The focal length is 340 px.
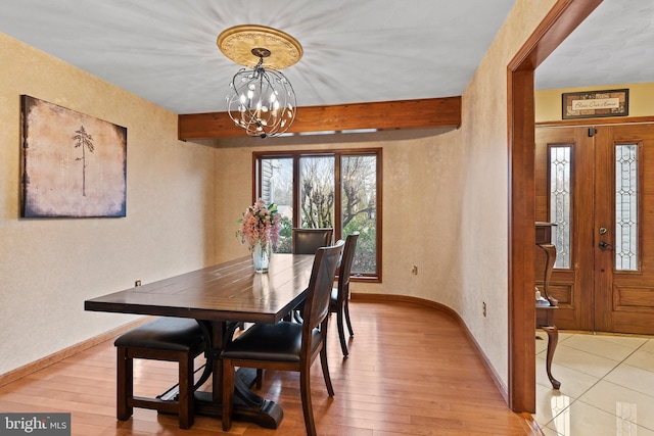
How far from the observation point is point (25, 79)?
8.06 feet

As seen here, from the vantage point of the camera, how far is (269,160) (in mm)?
4996

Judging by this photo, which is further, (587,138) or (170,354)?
(587,138)

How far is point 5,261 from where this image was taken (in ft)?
7.67

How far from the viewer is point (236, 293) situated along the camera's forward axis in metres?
1.84

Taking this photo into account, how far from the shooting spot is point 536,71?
2857 millimetres

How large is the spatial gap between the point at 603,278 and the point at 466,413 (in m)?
2.33

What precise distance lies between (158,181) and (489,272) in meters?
3.50

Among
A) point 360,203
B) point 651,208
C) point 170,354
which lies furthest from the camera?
point 360,203

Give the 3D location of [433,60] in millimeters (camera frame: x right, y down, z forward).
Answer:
(856, -1261, 2693)

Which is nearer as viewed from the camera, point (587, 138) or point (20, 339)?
point (20, 339)

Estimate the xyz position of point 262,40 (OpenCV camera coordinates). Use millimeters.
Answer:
(-430, -1178, 2227)

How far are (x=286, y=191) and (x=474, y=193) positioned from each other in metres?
2.72

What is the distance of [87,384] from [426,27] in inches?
131

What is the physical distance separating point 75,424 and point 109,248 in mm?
1713

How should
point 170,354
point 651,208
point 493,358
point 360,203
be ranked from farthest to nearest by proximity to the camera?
1. point 360,203
2. point 651,208
3. point 493,358
4. point 170,354

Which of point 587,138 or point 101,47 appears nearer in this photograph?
point 101,47

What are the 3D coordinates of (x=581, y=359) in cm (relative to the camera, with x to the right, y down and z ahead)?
(207, 116, 273)

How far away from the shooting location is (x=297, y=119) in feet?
12.8

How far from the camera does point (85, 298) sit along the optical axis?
2.94 metres

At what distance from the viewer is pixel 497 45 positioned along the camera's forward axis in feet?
7.57

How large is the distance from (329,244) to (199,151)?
2.34 m

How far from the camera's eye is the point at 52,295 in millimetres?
2652
